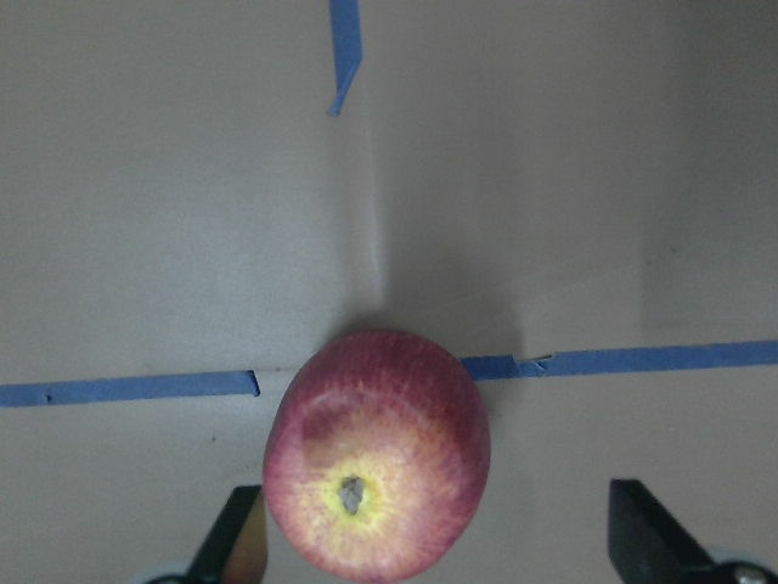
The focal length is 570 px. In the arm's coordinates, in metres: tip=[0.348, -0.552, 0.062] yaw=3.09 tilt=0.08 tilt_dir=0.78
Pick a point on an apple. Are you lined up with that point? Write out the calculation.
Apple: pixel (377, 469)
Going straight down, the gripper lands at: (433, 493)
Gap right in the picture ~ -0.015 m
Gap up in the picture ~ 0.006 m
Picture right, in the arm's axes = (cos(yaw), sin(yaw)) = (cos(3.09), sin(3.09)) = (-0.999, 0.052)
Picture up, in the arm's axes = (-sin(yaw), cos(yaw)) = (-0.052, -0.999)
Move = gap right * picture right + gap up * picture up = -0.015 * (-0.999, 0.052) + 0.006 * (-0.052, -0.999) = (0.015, -0.007) m
Target = tip + move = (0.348, -0.552) + (0.015, -0.007) = (0.363, -0.559) m
Length of the move = sqrt(0.015**2 + (-0.007)**2) = 0.017 m
Lined up (within 0.02 m)? 0.017 < 0.02, so yes
